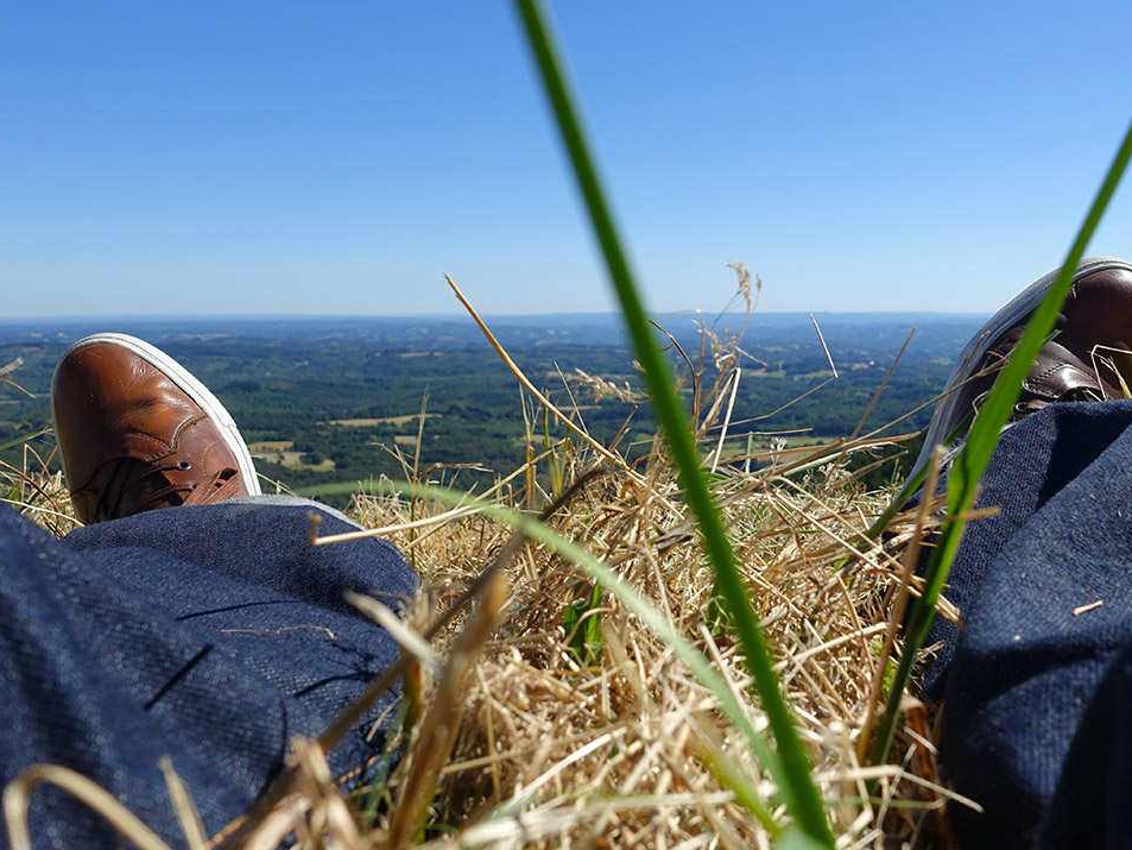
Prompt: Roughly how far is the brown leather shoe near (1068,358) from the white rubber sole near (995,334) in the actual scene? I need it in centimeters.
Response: Around 5.1 cm

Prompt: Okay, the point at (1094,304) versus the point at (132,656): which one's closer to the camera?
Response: The point at (132,656)

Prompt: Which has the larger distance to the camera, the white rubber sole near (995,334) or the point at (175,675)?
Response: The white rubber sole near (995,334)

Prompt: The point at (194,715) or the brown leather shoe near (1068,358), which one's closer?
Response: The point at (194,715)

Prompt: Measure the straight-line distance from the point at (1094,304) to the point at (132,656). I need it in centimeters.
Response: Around 54.8 cm

